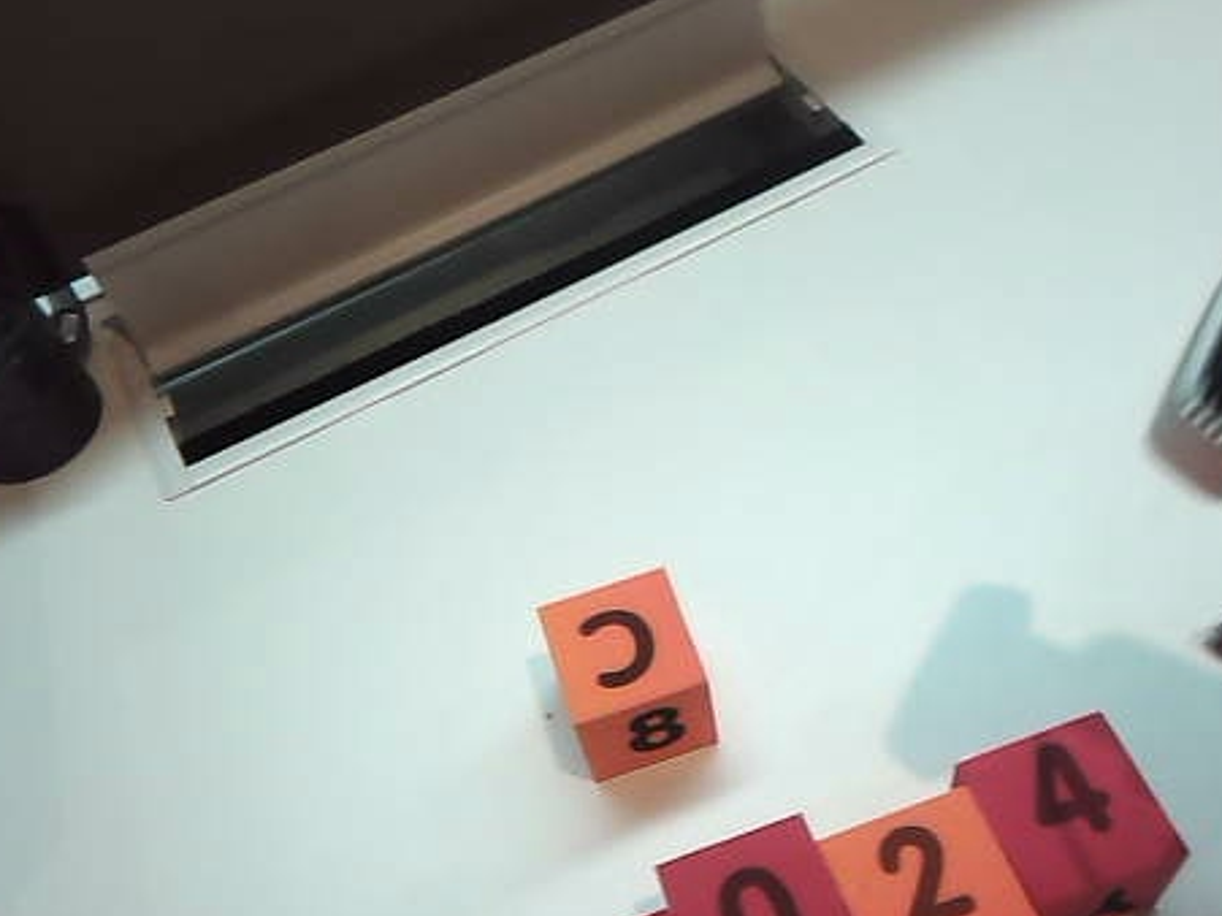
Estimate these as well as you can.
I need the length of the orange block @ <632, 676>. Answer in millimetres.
68mm
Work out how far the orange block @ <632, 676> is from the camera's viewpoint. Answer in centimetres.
42.8cm
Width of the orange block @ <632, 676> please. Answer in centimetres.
4.7cm
